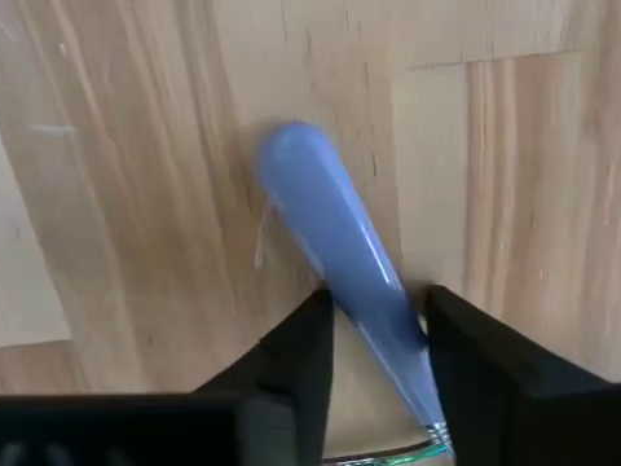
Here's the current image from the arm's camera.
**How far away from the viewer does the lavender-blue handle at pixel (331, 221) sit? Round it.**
9 cm

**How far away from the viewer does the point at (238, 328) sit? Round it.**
10 cm

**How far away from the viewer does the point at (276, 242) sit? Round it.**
9 cm

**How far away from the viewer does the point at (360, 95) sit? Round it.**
8 cm

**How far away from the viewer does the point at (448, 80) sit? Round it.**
8 cm

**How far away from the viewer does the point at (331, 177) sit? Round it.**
9 cm

